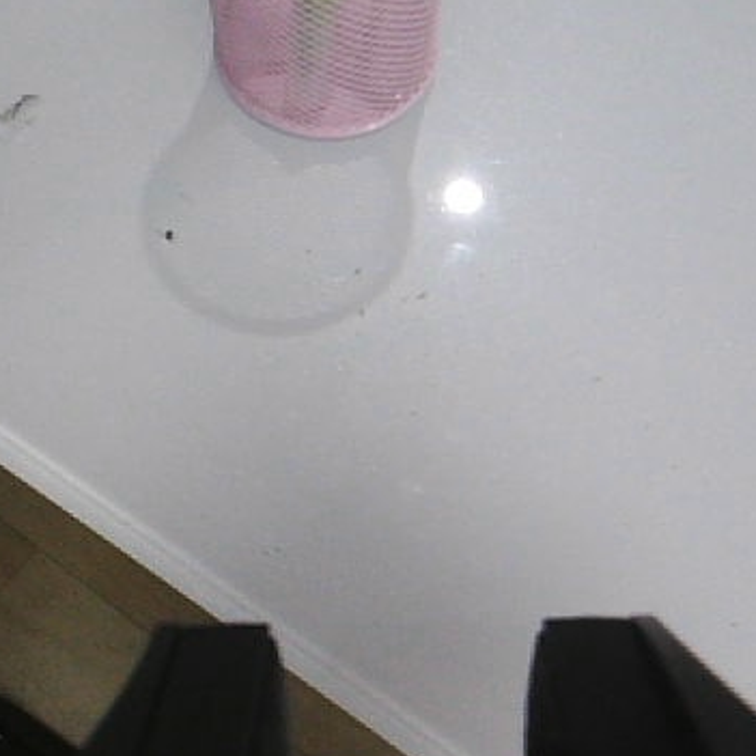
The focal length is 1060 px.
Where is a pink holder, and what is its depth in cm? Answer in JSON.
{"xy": [326, 7], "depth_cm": 31.8}
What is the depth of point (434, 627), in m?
0.320
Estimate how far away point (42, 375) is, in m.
0.344
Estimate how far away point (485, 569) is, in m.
0.327
